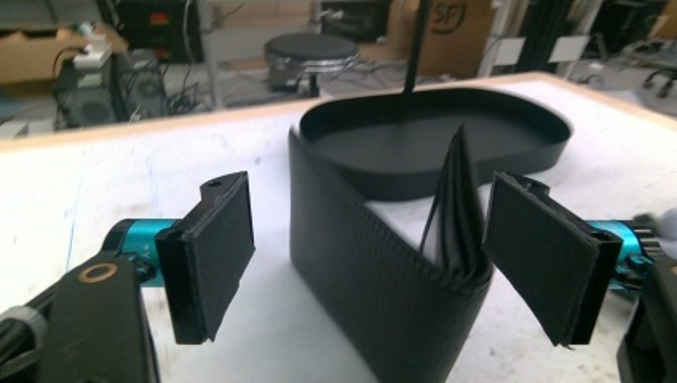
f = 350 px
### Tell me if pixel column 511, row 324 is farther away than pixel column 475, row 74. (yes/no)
No

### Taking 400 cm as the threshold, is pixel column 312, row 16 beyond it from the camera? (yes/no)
No

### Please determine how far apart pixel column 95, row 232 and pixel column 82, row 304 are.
22.7 cm

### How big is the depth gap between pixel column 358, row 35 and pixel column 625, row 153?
235.5 cm

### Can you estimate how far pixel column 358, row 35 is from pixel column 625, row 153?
264.6 cm

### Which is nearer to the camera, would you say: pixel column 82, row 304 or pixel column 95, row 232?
Pixel column 82, row 304

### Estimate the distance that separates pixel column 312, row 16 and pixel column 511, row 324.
200.9 cm

